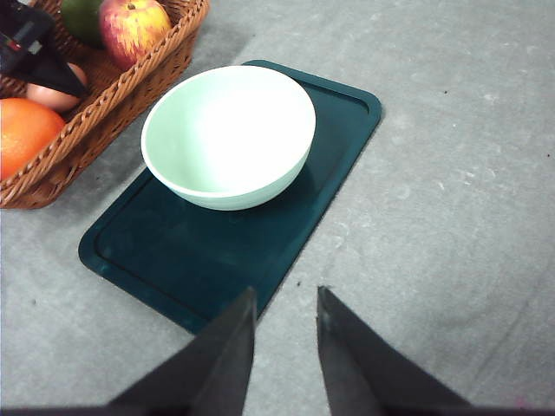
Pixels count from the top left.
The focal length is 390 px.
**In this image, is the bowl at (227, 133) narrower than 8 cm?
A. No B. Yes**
A

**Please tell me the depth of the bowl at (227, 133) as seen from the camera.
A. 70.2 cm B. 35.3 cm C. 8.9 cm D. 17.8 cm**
B

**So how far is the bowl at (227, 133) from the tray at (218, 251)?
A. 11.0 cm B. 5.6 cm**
A

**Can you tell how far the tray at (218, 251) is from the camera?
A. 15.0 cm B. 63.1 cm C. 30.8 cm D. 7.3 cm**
C

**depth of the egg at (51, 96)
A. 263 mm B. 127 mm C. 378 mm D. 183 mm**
C

